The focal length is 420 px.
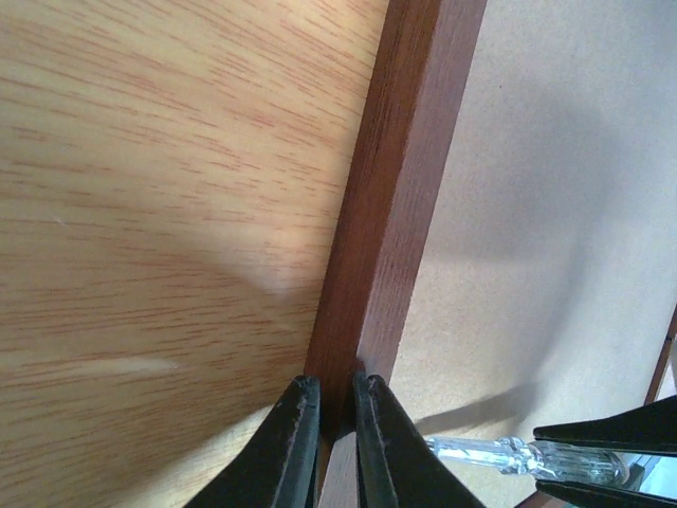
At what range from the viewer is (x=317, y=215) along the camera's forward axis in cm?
9.5

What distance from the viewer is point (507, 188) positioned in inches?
5.55

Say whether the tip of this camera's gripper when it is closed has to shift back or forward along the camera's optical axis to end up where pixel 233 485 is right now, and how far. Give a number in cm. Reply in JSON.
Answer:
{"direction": "back", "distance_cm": 4.2}

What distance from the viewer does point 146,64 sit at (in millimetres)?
65

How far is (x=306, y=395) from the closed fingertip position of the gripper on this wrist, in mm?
15

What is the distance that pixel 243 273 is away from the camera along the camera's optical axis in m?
0.085

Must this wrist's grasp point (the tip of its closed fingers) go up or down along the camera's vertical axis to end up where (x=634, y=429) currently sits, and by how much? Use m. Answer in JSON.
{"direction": "down", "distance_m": 0.029}

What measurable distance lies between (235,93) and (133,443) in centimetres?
6.9

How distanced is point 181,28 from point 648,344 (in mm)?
426

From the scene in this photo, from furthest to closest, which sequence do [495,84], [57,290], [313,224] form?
[495,84] > [313,224] > [57,290]

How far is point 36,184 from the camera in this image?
0.060 metres

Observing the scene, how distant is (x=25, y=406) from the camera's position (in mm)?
65

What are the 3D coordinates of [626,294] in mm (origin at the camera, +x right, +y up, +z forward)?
(192, -29, 270)

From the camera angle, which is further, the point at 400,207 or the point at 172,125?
the point at 400,207

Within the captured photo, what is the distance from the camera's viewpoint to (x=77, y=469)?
0.238 feet

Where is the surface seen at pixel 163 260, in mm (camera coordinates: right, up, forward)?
(-31, -2, 74)

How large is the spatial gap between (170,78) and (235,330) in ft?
0.162

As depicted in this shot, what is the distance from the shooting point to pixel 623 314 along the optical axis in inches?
10.88

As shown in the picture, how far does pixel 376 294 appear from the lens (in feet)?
0.318

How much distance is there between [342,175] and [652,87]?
0.680 ft

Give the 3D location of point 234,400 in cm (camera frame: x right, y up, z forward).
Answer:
(-2.2, -3.3, 9.1)

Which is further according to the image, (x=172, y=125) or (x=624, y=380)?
(x=624, y=380)

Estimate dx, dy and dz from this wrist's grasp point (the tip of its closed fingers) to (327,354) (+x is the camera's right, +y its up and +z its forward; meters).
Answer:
(-0.002, 0.009, 0.005)

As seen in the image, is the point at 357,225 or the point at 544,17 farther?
the point at 544,17

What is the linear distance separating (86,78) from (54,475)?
0.066 meters

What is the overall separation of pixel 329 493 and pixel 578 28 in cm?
17.1

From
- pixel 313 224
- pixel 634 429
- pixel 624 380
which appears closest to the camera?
pixel 313 224
